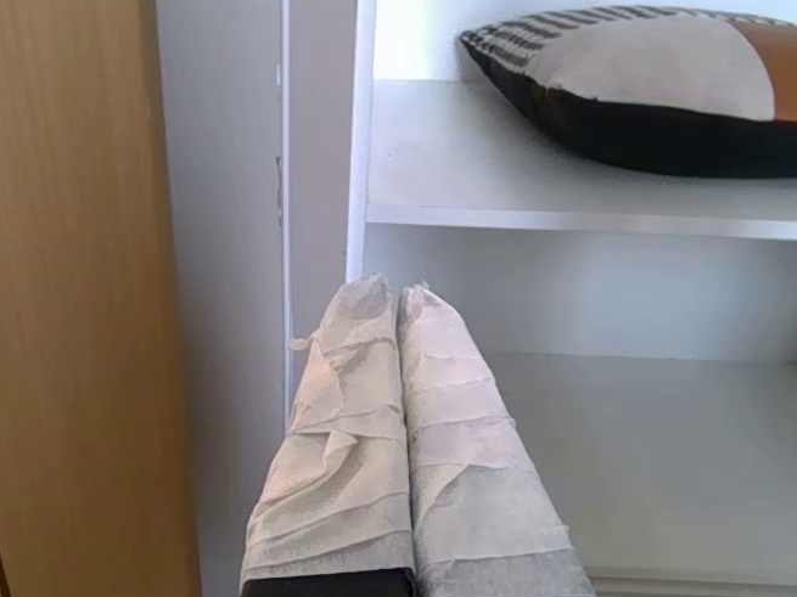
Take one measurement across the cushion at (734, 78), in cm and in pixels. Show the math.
Real span ≈ 15.9 cm
Endpoints: (724, 176), (741, 15)
Apparent span = sqrt((741 - 724)^2 + (176 - 15)^2) = 162 px
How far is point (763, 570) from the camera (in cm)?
92.6
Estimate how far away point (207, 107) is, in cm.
62.3
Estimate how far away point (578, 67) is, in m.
0.736
